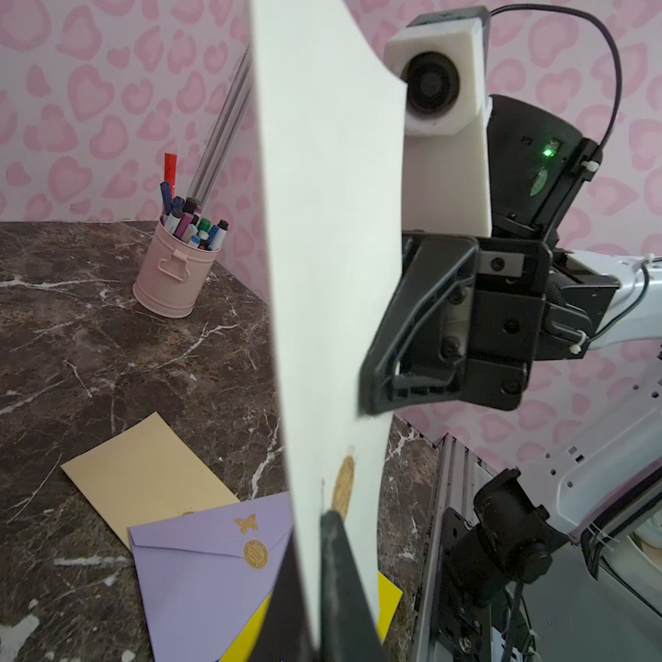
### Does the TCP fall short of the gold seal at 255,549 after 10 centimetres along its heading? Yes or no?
Yes.

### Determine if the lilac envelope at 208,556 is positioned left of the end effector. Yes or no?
Yes.

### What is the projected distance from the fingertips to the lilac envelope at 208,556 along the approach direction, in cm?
15.5 centimetres.

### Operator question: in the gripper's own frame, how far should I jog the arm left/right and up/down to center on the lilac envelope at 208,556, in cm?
9.7 centimetres left; 24.9 centimetres down.

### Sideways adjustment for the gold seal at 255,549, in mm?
60 millimetres left.

